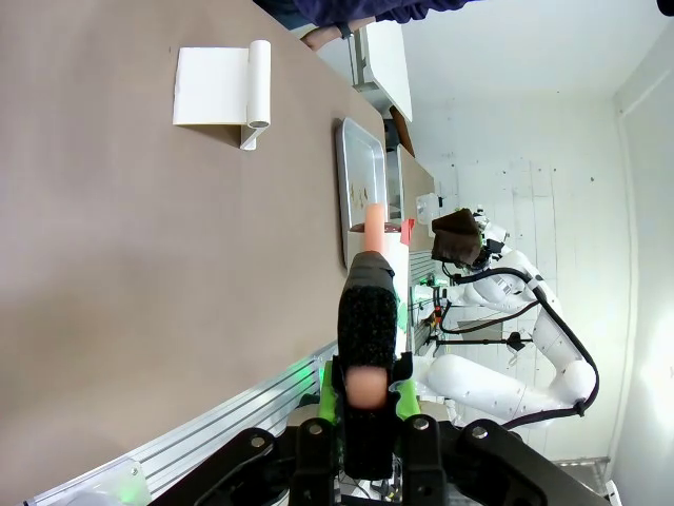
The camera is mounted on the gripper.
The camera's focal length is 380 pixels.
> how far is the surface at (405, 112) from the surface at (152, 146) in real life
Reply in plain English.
Approximately 138.0 cm.
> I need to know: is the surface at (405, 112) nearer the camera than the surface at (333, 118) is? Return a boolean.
False
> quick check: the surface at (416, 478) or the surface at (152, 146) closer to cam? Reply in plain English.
I'd say the surface at (416, 478).
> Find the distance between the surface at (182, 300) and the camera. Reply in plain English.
Approximately 39.6 cm.
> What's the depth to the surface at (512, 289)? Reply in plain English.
I'd estimate 106.7 cm.
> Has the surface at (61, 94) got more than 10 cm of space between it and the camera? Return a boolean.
True
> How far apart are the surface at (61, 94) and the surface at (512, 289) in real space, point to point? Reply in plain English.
Somewhere around 114.8 cm.
